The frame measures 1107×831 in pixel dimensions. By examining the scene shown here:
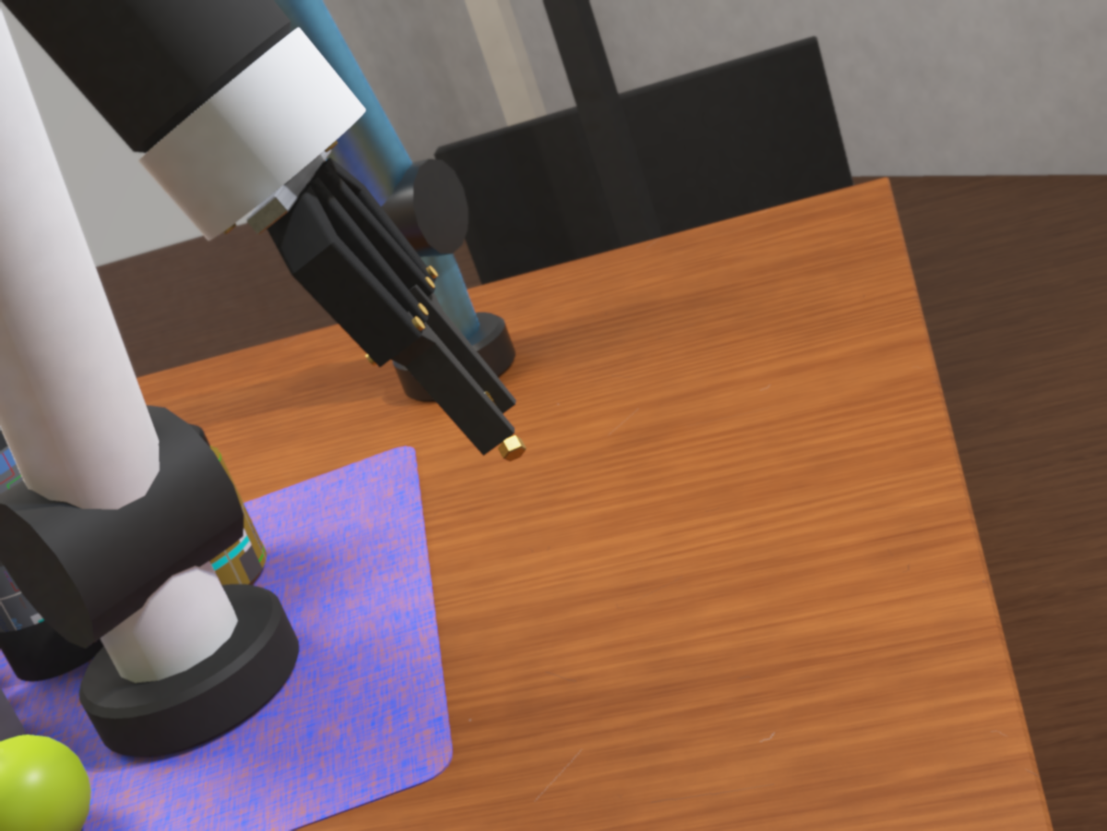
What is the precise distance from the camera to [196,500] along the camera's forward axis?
0.794 metres

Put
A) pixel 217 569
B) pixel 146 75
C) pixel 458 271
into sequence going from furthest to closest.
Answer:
pixel 458 271 → pixel 217 569 → pixel 146 75

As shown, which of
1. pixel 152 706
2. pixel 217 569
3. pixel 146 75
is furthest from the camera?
pixel 217 569

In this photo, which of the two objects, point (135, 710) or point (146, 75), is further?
point (135, 710)

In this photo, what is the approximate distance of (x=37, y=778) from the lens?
28.71 inches

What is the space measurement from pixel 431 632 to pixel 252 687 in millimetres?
104

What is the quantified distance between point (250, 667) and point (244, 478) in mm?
349

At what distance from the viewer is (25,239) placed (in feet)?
2.253

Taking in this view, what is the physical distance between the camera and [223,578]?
0.940 meters

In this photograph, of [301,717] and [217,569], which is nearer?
[301,717]

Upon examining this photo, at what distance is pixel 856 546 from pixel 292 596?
0.366 m

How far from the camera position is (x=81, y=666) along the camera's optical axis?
939 mm

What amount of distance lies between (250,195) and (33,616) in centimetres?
56.4

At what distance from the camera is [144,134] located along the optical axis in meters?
0.444

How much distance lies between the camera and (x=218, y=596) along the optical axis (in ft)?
2.725

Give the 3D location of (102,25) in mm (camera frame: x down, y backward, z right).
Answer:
(-114, -427, -132)

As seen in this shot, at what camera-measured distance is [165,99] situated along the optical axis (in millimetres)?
434

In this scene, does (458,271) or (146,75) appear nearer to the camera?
(146,75)

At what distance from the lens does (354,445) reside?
3.692ft

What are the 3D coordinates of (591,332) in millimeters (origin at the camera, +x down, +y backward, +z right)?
(-67, -1176, 31)

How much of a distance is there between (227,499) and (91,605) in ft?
0.306

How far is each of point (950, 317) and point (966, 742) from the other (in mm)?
2294

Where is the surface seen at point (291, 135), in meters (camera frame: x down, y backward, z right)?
(-0.085, -0.442, -0.079)
